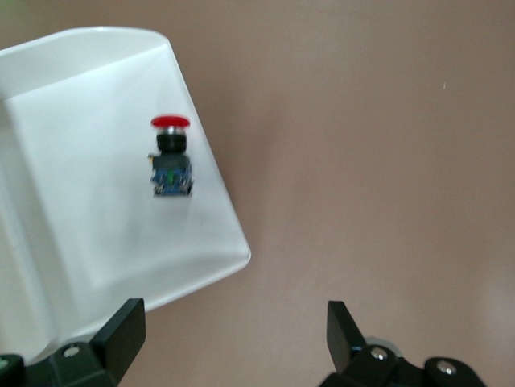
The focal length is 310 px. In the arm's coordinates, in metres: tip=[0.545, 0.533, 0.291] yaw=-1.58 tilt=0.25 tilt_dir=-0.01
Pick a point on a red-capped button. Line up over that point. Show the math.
Red-capped button: pixel (162, 121)
Going straight down, the gripper lands at: (250, 262)
Offset right in the image ≈ -0.081 m
Offset up in the image ≈ 0.149 m
Image right, in the arm's axes = (cos(yaw), sin(yaw)) = (cos(-1.58), sin(-1.58)) = (-0.009, -1.000)
Image up, in the arm's axes = (-sin(yaw), cos(yaw)) = (1.000, -0.009)
Move = offset right * image right + offset up * image up = -0.081 * (-0.009, -1.000) + 0.149 * (1.000, -0.009) = (0.150, 0.080) m
Goal = tip + move = (0.545, 0.533) + (0.150, 0.080) = (0.695, 0.613) m
Distance to move = sqrt(0.150^2 + 0.080^2) = 0.170 m
Lined up before the move (within 0.02 m)? 0.170 >= 0.02, so no
